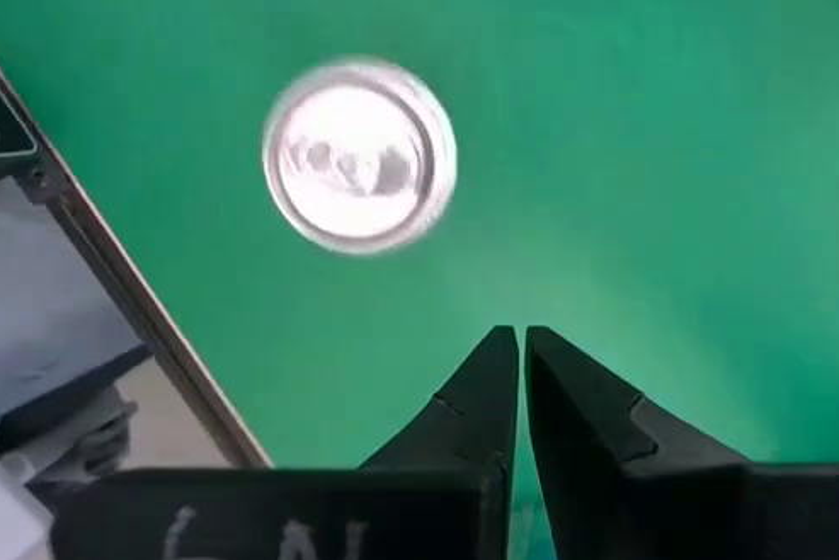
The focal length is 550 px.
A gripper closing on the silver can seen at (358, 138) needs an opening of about 6.1 cm.
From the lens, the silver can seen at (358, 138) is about 17.3 cm away.
